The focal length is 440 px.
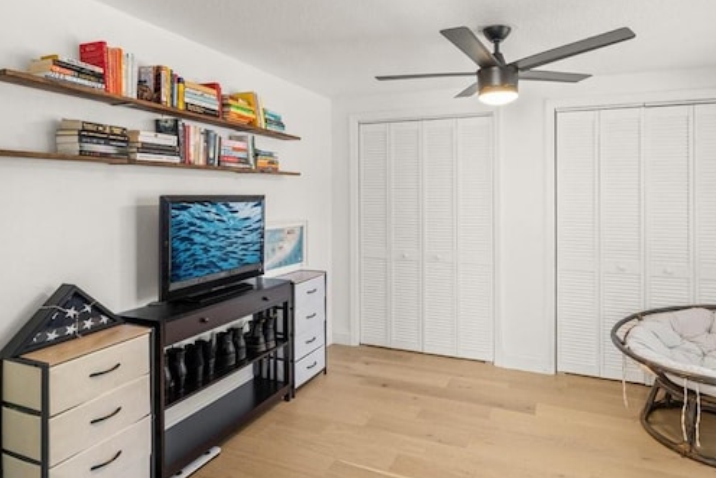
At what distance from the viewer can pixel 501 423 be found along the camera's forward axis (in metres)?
3.00

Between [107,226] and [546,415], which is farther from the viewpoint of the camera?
[546,415]

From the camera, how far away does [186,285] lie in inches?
106

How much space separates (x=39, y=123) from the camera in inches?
83.7

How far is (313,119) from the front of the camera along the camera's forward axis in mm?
4257

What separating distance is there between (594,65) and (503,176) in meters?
1.14

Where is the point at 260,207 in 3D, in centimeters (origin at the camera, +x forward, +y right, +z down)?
(330, -70, -24)

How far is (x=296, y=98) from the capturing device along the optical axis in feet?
13.1

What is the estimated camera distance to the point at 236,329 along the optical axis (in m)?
3.06

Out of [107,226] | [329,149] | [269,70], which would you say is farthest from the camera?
[329,149]

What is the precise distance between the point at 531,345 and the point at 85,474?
326cm

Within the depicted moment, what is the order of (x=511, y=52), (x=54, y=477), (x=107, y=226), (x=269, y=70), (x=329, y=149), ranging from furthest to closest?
(x=329, y=149)
(x=269, y=70)
(x=511, y=52)
(x=107, y=226)
(x=54, y=477)

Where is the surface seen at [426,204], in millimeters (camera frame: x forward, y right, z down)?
(4220, 675, -342)

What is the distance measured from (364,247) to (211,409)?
203 cm

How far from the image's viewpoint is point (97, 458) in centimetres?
206

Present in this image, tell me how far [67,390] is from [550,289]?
11.2 feet

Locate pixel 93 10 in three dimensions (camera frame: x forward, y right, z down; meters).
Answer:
(2.32, -1.36, -1.18)

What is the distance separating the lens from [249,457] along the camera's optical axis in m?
2.74

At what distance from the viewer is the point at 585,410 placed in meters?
3.13

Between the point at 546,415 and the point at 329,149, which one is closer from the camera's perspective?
the point at 546,415

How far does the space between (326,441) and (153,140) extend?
6.75 feet

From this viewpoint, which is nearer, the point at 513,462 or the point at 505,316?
the point at 513,462

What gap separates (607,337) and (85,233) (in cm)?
381
